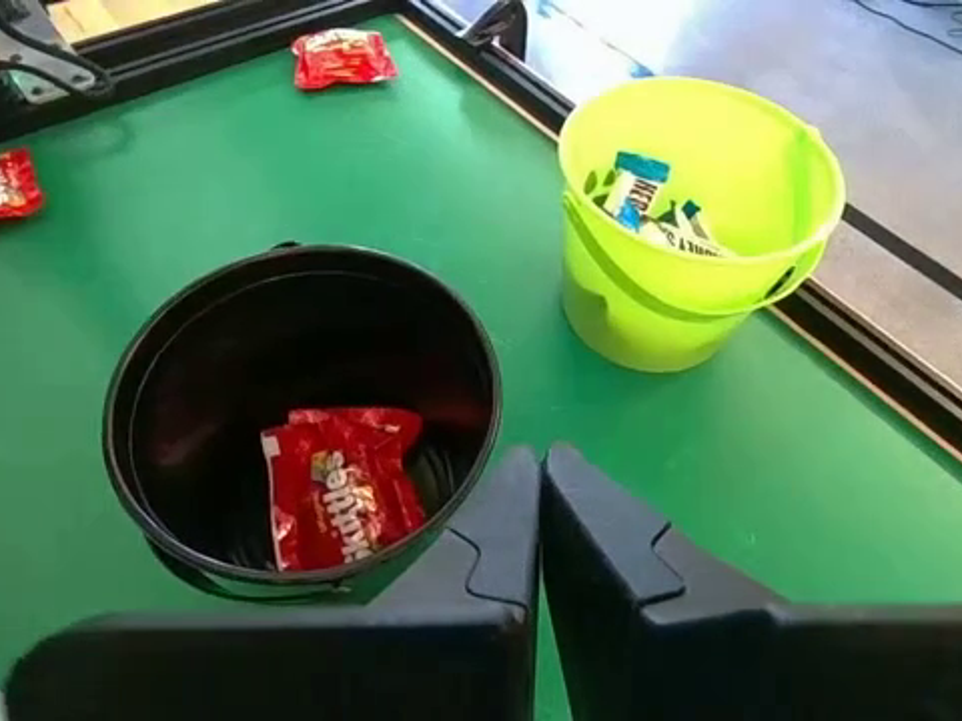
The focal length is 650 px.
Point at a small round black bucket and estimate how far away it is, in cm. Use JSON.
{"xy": [321, 327], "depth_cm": 31.6}
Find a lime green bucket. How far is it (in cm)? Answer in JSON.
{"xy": [660, 301], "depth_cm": 32.2}
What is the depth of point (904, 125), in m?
2.059
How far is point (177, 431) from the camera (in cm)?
27.9
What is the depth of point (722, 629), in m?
0.045
